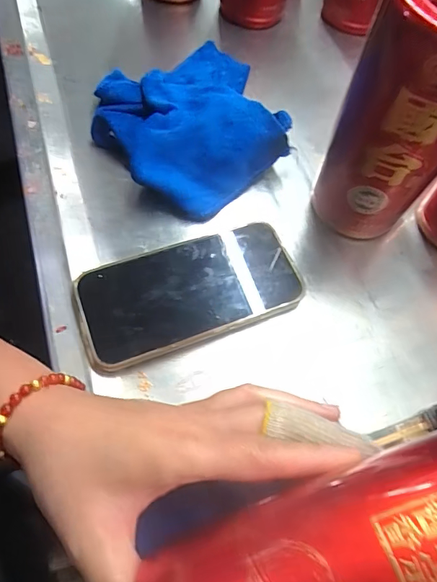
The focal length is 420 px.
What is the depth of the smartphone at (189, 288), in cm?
30.2
